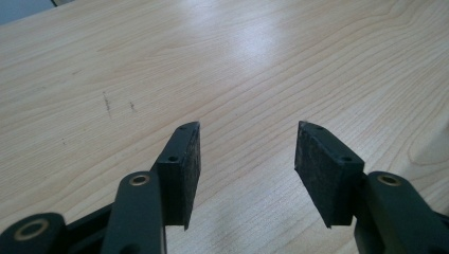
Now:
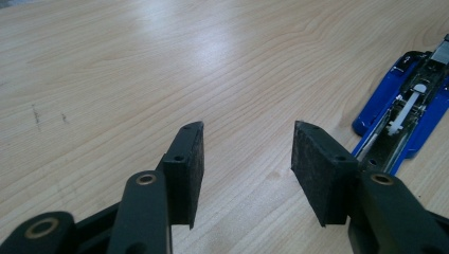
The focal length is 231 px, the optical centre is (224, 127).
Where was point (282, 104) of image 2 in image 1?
[368, 99]
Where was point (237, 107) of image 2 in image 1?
[314, 101]
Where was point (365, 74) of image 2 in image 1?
out of view
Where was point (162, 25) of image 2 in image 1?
[224, 12]
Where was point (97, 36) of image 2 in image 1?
[160, 24]
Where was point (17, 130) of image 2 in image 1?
[91, 116]
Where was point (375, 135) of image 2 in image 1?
out of view
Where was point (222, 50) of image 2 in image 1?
[292, 37]
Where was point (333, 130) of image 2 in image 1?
[438, 133]
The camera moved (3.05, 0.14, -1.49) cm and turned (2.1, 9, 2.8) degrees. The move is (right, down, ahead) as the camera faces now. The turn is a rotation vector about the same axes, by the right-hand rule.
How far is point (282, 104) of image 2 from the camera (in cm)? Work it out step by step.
In image 1: (368, 99)
Lens distortion: small
Without the rotation = (368, 99) rotated by (-2.1, -9, -2.8) degrees = (320, 104)
Disparity in x = 320 - 282 = 38 px
Pixels from centre = 320 - 224 = 96 px
Depth = (focal length · move right - pixels from centre · move ahead) / disparity = (231 · 3.05 - 96 · (-1.49)) / 38 = (704.55 - (-143.04)) / 38 = 847.59 / 38 = 22.3 cm
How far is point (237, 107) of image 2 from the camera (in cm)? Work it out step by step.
In image 1: (314, 101)
Lens distortion: small
Without the rotation = (314, 101) rotated by (-2.1, -9, -2.8) degrees = (273, 107)
Disparity in x = 273 - 237 = 36 px
Pixels from centre = 273 - 224 = 49 px
Depth = (focal length · move right - pixels from centre · move ahead) / disparity = (231 · 3.05 - 49 · (-1.49)) / 36 = (704.55 - (-73.01)) / 36 = 777.56 / 36 = 21.6 cm
